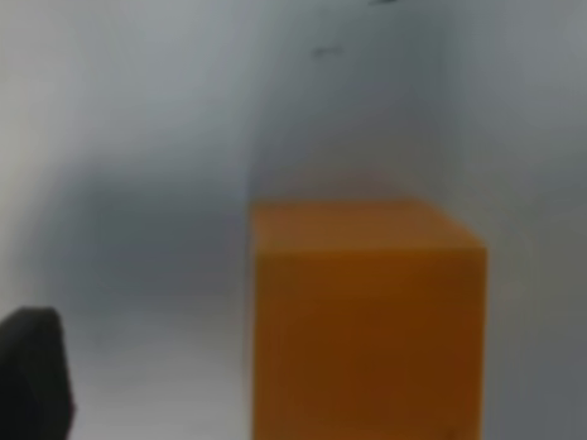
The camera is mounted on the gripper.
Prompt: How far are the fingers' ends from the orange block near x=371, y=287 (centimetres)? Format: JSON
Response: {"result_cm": 1.1}

